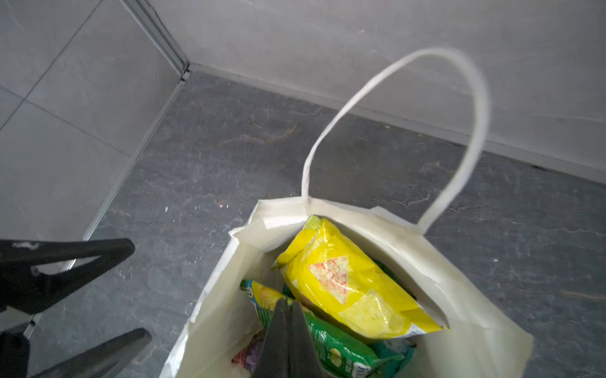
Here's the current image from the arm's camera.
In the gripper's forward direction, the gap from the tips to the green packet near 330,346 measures 0.051 m.
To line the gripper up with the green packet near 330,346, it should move 0.039 m right and 0.122 m down.
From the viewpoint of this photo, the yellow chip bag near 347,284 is 0.185 m away.
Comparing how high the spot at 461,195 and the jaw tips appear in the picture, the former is higher.
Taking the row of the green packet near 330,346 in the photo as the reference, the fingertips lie above it.
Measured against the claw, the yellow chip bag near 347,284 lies right.
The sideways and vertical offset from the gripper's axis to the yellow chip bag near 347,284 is 0.052 m right and 0.066 m down.
